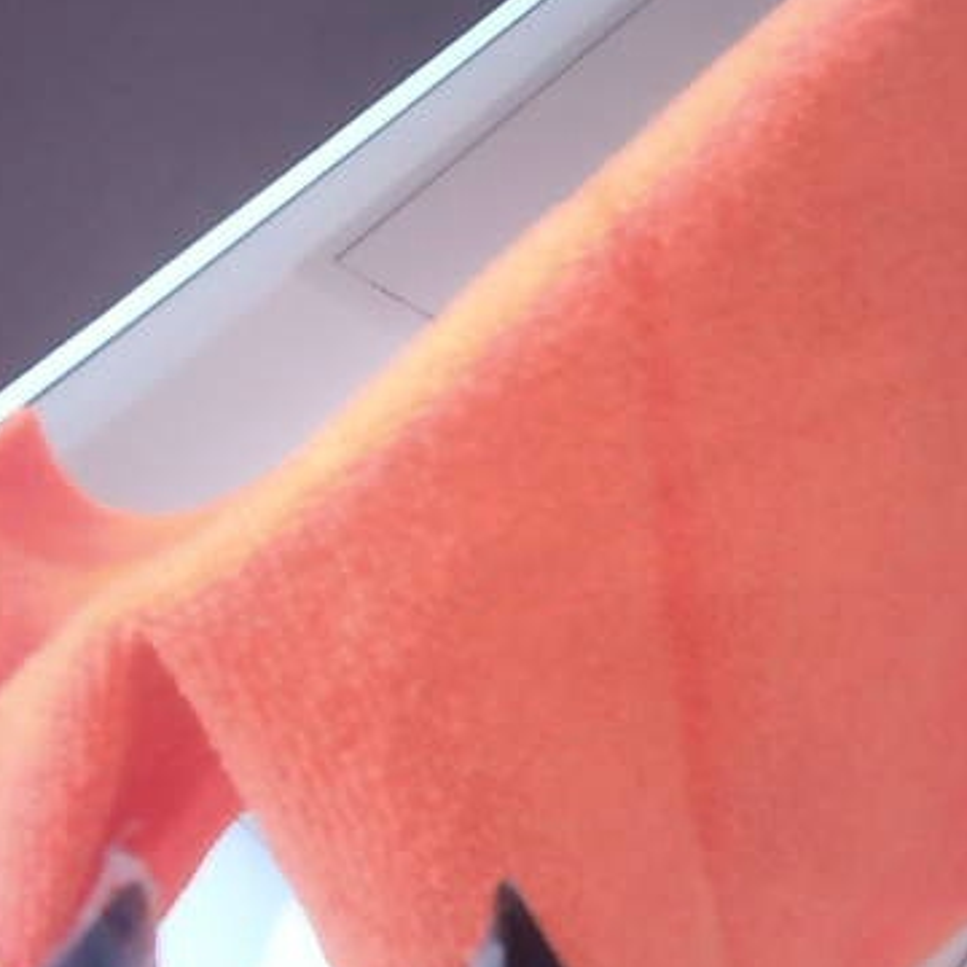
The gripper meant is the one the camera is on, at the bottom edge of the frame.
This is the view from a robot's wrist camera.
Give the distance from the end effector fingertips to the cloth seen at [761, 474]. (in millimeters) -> around 122 mm
